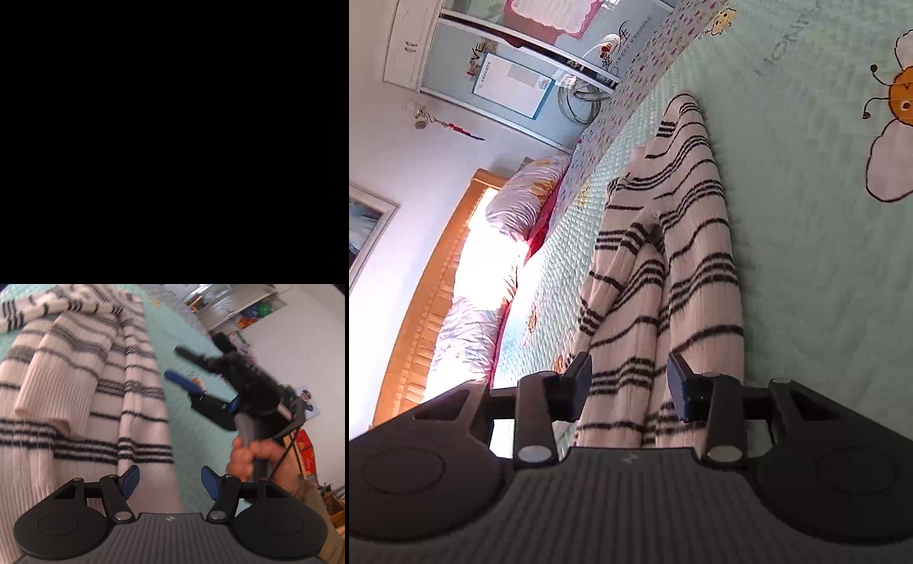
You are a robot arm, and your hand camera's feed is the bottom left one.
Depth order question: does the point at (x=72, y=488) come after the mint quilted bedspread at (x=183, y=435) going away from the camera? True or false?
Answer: false
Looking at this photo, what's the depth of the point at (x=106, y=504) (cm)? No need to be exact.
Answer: ~7 centimeters
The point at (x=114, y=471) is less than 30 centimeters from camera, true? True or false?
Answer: true
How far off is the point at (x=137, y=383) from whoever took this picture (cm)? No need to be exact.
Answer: ~18 centimeters
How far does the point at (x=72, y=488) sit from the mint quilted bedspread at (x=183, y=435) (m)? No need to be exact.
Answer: ~0.21 meters
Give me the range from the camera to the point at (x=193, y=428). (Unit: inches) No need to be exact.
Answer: ~12 inches
